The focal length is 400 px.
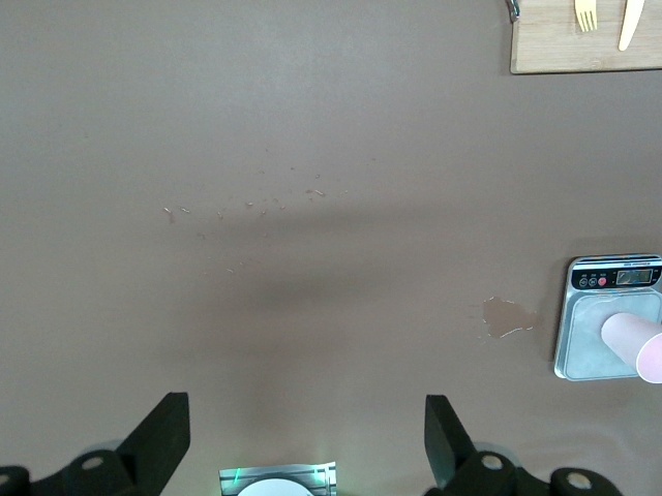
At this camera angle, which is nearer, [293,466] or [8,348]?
[8,348]

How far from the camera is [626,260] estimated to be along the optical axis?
58.5cm

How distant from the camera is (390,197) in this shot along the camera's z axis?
1.805ft

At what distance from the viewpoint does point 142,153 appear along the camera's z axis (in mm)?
509

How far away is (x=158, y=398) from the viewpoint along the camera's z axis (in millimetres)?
616

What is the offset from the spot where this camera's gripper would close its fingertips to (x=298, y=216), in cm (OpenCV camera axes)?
(-3.9, -11.2, 38.4)

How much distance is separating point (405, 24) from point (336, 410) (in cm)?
56.5

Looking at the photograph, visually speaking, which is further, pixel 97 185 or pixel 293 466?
pixel 293 466

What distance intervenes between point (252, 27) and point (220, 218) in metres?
0.240

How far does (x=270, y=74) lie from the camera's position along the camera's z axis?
19.42 inches

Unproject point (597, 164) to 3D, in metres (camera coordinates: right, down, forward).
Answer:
(0.370, -0.124, 0.558)

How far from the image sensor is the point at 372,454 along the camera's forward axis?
677 millimetres

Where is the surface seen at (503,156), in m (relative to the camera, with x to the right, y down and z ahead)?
(0.231, -0.131, 0.545)

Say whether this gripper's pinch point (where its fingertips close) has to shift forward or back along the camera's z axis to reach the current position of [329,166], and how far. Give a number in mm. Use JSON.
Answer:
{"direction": "forward", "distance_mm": 367}

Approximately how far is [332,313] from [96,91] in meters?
0.421

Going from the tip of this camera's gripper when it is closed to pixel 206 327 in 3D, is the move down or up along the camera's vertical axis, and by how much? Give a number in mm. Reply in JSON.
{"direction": "down", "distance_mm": 47}

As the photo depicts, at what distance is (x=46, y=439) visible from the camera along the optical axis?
0.622 m

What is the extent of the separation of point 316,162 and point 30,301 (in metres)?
0.443

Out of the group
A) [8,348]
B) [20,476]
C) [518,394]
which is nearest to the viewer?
[20,476]

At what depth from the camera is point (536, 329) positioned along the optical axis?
62.9 cm

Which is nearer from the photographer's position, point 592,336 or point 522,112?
point 522,112

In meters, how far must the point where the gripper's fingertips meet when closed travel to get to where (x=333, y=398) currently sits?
0.504

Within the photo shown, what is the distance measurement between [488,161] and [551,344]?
1.049 ft

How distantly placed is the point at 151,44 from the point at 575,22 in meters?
0.520

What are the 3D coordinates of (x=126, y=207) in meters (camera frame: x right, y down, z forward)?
(-0.275, -0.060, 0.527)

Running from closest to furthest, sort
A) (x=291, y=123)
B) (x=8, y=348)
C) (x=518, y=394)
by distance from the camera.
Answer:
(x=291, y=123) < (x=8, y=348) < (x=518, y=394)

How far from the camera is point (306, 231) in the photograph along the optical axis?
1.822 feet
